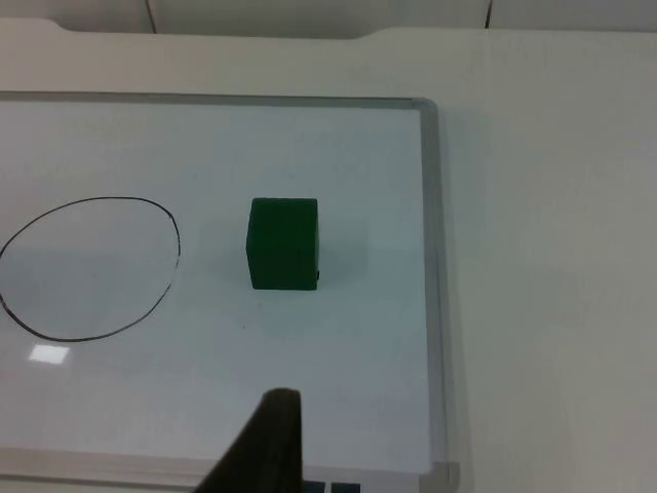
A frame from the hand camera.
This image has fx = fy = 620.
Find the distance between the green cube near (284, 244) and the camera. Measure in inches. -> about 16.8 inches
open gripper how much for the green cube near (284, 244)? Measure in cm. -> about 5.0 centimetres
